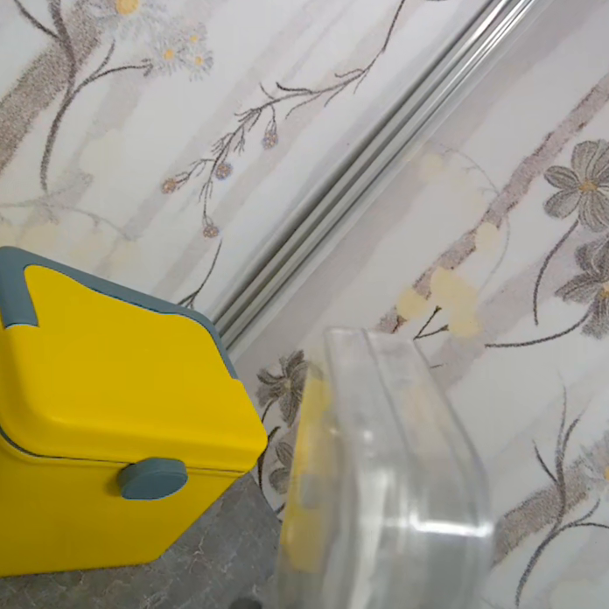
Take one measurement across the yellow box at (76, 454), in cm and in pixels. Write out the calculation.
Physical size ≈ 20.8 cm
Opposite edges: (60, 264), (87, 568)
Size in the image = √((87 - 60)² + (568 - 264)²) = 305 px
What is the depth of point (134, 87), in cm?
50.0
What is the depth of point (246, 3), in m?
0.515
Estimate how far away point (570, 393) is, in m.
0.631
